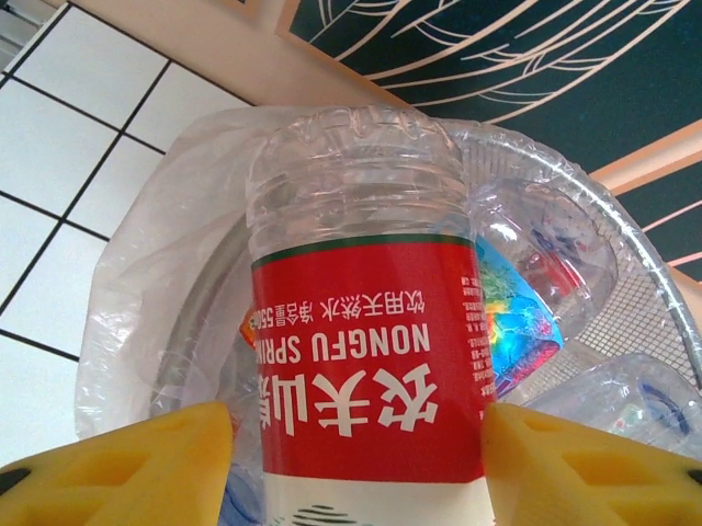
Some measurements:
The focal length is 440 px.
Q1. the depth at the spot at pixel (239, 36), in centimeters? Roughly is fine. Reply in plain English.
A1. The spot at pixel (239, 36) has a depth from the camera of 40 cm.

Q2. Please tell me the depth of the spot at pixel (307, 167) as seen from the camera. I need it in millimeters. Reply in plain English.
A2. Seen from the camera, the spot at pixel (307, 167) lies at a depth of 108 mm.

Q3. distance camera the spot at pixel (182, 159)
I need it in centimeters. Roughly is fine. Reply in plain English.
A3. The distance between the lens and the spot at pixel (182, 159) is 16 cm.

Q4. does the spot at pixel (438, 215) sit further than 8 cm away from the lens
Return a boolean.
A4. true

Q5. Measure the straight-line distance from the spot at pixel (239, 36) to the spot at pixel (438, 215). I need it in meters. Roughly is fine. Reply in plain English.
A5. Between the spot at pixel (239, 36) and the spot at pixel (438, 215), the distance is 0.37 m.

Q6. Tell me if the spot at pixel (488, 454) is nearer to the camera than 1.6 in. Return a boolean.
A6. false

